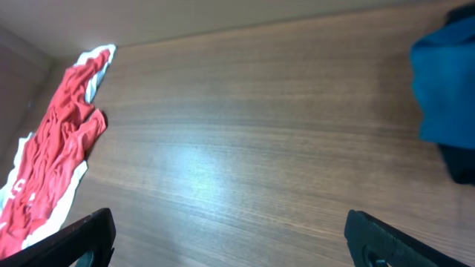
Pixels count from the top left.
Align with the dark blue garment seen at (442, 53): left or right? Right
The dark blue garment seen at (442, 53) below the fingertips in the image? No
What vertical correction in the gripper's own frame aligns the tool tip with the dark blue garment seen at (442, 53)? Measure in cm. Up: 4.2cm
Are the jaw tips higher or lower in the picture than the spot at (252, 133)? Lower
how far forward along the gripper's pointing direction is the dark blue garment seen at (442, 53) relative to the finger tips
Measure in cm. ~21.2cm
